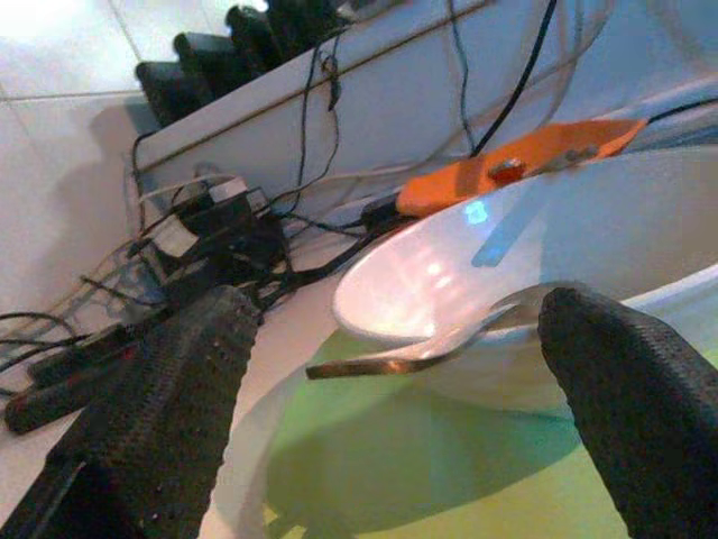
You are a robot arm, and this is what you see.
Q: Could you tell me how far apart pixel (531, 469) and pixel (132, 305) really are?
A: about 24 in
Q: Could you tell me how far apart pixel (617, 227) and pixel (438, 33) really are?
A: about 15 in
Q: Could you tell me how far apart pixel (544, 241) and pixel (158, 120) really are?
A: about 27 in
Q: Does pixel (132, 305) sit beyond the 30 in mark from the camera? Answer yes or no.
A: no
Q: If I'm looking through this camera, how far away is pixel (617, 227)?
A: about 8 in
